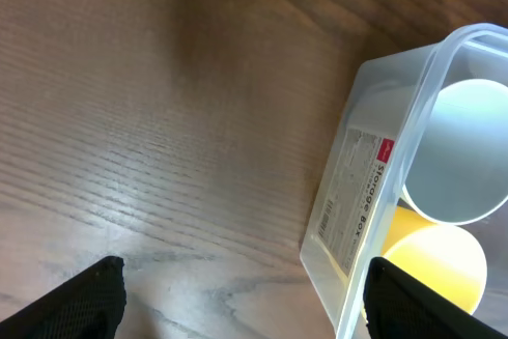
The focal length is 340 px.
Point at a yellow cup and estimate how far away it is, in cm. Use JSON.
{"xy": [434, 250], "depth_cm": 19.5}
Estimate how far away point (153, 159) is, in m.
0.234
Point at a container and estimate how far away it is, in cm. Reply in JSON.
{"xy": [484, 52], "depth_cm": 16.0}
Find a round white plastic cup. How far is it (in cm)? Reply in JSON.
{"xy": [471, 156], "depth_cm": 20.6}
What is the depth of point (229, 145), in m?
0.242
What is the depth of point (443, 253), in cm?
19.6
